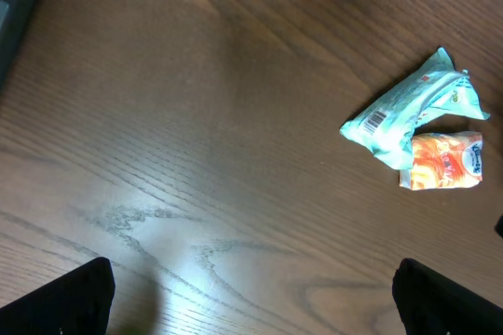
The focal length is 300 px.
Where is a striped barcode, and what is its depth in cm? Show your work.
Position in the image: (377, 116)
Opposite edges: (367, 130), (381, 111)
Span in the image = √((381 − 367)² + (130 − 111)²) = 24 px
Real span ≈ 2.2 cm
Depth = focal length × real span ÷ span in the image = 300 × 2.2 ÷ 24 = 27.5 cm
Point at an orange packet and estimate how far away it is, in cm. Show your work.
Position in the image: (448, 154)
Opposite edges: (414, 161), (481, 159)
Span in the image = √((481 − 414)² + (161 − 159)²) = 67 px
Real span ≈ 6.6 cm
Depth = focal length × real span ÷ span in the image = 300 × 6.6 ÷ 67 = 29.6 cm
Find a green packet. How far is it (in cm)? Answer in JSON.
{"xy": [435, 93], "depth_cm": 26.1}
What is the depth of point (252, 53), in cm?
27.9
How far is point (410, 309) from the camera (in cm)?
8.6
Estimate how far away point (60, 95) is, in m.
0.266
